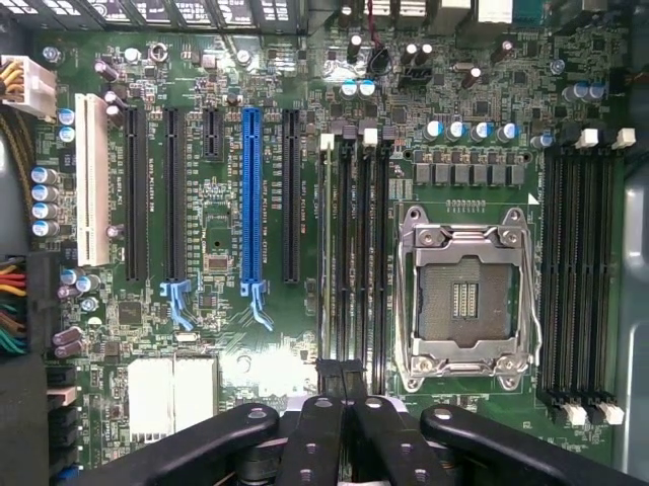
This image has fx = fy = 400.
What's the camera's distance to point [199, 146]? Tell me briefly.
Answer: I'd estimate 21.4 centimetres.
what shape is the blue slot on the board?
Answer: Long, narrow rectangle
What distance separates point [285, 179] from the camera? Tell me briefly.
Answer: I'd say 20.8 centimetres.
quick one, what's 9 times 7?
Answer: 63
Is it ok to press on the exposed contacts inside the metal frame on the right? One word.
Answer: No
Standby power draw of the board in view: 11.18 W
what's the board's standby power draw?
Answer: 11.18 W
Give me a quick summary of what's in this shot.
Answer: A black gripper is positioned over a green computer motherboard with memory slots, expansion slots and an empty CPU socket.
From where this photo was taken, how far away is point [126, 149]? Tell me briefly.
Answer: It's about 20.6 centimetres away.
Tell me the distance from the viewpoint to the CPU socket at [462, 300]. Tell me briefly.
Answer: About 22.0 centimetres.
